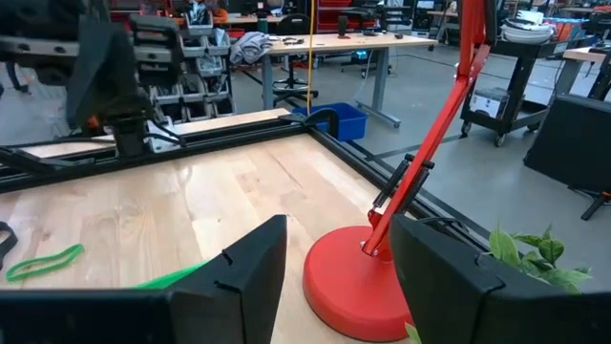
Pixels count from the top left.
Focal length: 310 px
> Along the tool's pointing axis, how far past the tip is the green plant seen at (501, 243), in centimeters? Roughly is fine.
7
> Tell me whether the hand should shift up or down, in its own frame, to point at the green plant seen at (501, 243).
down
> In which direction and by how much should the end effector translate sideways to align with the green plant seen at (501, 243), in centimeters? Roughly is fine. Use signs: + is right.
11
